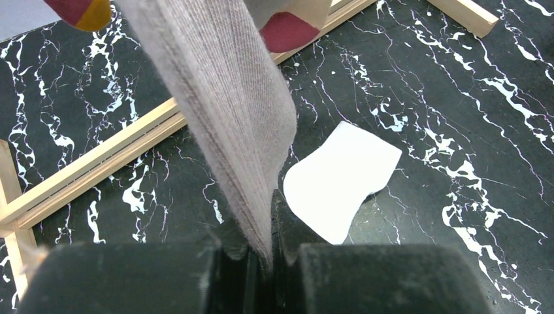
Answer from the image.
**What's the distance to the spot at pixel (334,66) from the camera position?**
36.0 cm

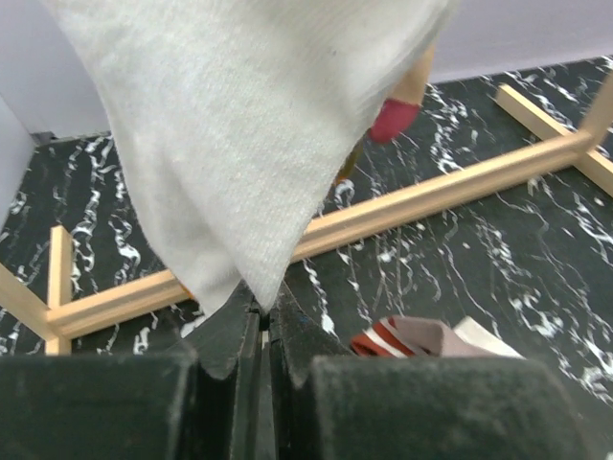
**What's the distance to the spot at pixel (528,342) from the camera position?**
37.0 cm

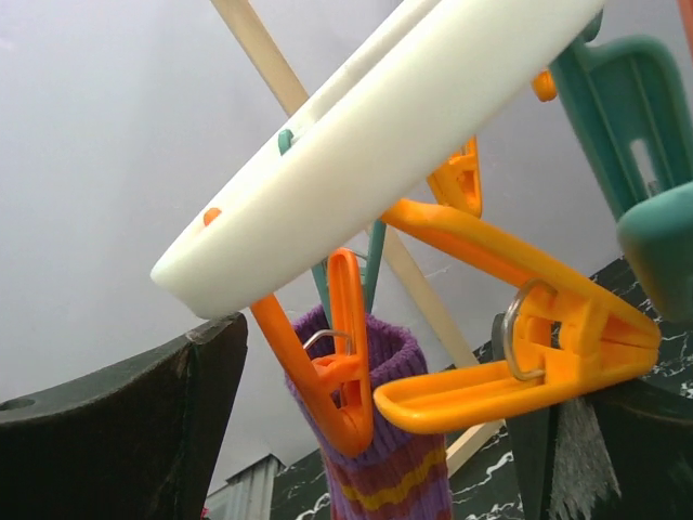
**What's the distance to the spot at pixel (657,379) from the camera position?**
48.8 cm

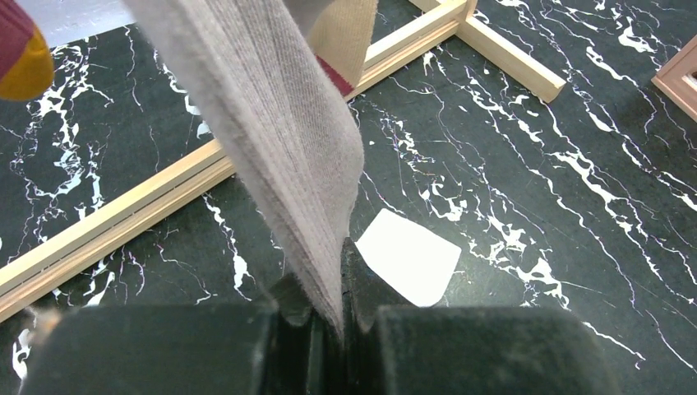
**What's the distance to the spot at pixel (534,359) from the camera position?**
3.0 cm

